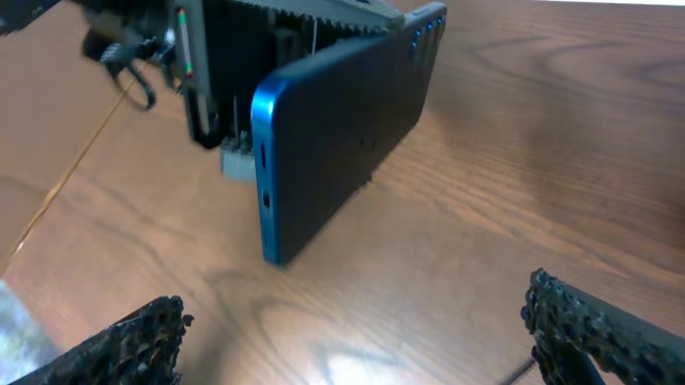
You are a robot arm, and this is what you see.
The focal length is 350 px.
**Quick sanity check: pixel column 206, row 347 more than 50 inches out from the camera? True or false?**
False

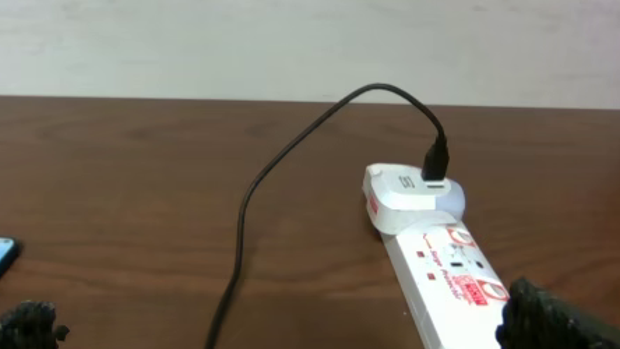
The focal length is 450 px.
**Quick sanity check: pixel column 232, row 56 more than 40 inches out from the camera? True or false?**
False

